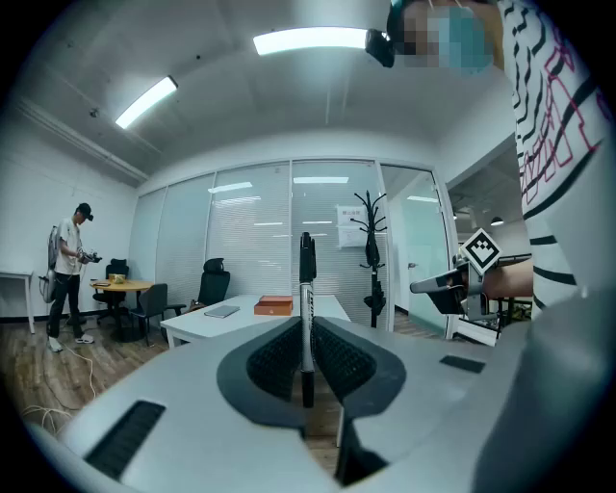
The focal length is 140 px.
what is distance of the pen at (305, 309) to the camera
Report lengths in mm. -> 112 mm
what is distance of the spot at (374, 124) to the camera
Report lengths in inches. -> 68.6 in
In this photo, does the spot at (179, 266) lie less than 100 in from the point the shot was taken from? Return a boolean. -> true
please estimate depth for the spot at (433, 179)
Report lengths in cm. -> 165.5 cm
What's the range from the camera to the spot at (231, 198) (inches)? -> 66.5 in
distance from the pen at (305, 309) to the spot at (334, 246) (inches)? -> 58.3 in
